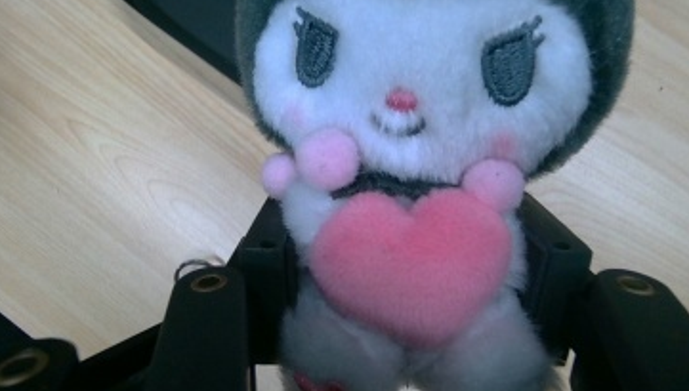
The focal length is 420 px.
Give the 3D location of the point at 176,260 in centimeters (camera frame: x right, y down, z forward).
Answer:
(-11.5, 4.5, 29.0)

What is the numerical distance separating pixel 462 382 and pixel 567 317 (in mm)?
24

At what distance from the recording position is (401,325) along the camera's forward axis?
2.83 inches

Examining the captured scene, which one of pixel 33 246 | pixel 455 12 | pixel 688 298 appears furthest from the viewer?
pixel 33 246

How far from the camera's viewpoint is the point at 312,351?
77 millimetres

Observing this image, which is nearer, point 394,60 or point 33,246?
point 394,60

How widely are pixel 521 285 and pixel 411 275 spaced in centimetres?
2.6

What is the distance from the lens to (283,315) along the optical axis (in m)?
0.080

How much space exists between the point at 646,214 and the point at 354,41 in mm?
271

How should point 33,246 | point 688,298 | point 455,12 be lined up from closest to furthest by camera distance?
point 455,12 < point 688,298 < point 33,246

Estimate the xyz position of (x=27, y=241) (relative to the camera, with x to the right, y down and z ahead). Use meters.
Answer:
(-0.226, 0.033, 0.304)

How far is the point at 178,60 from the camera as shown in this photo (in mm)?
296

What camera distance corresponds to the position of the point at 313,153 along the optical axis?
0.243 feet

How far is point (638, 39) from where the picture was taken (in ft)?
0.862

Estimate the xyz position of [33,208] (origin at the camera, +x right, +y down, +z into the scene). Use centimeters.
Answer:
(-22.2, 1.0, 30.4)

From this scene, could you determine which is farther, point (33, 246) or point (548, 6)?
point (33, 246)

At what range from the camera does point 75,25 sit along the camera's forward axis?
306mm

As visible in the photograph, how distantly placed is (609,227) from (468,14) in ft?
0.822

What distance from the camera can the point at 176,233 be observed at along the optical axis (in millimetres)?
291

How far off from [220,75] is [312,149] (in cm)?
24.4

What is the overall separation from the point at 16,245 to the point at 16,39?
150mm

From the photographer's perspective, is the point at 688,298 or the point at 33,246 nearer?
the point at 688,298

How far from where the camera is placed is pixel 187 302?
0.219ft
